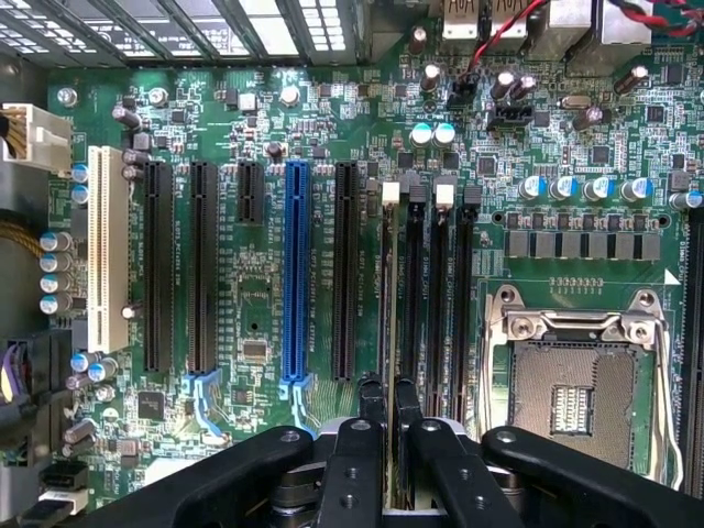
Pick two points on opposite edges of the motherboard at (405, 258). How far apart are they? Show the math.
Actual span ≈ 26.6 cm
Edge pixels: (55, 271), (687, 248)
Span in pixels = √((687 - 55)² + (271 - 248)²) = 632 px
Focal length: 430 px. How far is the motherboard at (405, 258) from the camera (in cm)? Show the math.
Depth = focal length · actual span / span in pixels = 430 · 26.6 / 632 = 18.1 cm
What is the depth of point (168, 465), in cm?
19.0
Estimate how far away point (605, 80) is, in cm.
17.4
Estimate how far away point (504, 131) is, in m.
0.177
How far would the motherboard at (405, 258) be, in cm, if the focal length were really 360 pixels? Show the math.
Depth = focal length · actual span / span in pixels = 360 · 26.6 / 632 = 15.2 cm
